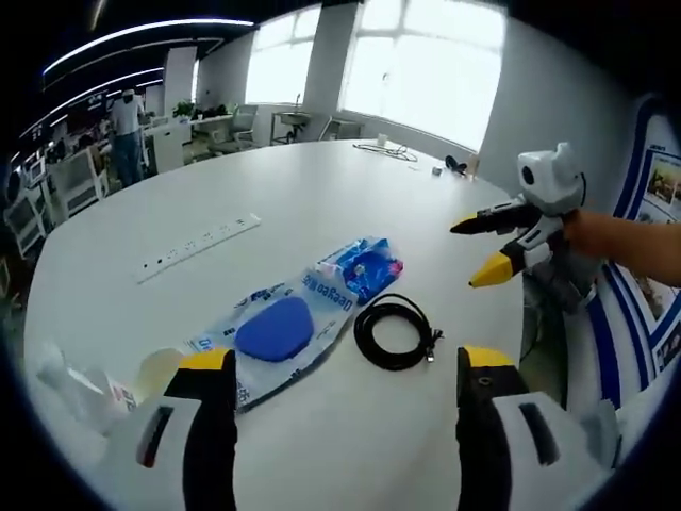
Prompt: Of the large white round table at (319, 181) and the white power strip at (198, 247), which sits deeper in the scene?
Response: the large white round table

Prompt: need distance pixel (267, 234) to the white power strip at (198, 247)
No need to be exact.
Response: 14cm

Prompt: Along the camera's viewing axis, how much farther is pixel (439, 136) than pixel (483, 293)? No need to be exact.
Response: 151cm

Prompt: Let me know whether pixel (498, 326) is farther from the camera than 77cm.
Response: no

